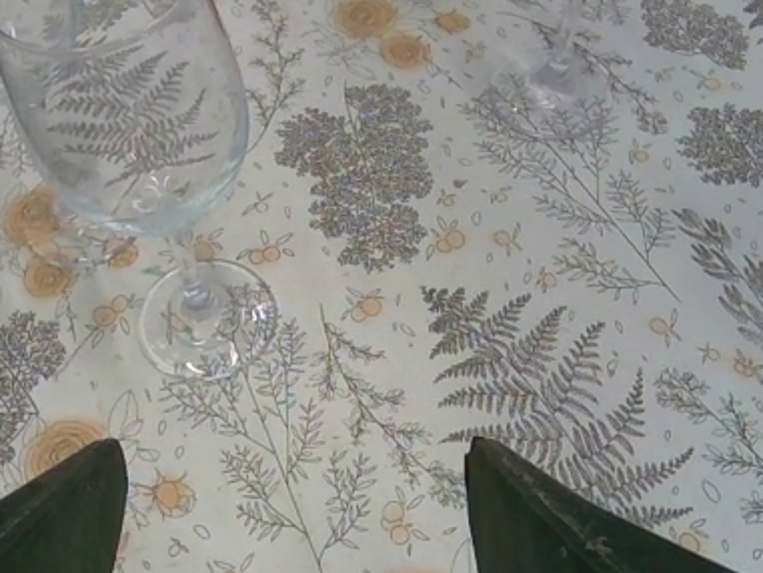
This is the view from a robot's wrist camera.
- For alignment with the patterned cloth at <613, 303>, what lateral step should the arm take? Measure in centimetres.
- Roughly 15.5cm to the right for the patterned cloth at <613, 303>.
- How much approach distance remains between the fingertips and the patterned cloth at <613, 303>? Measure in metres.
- 0.189m in the pointing direction.
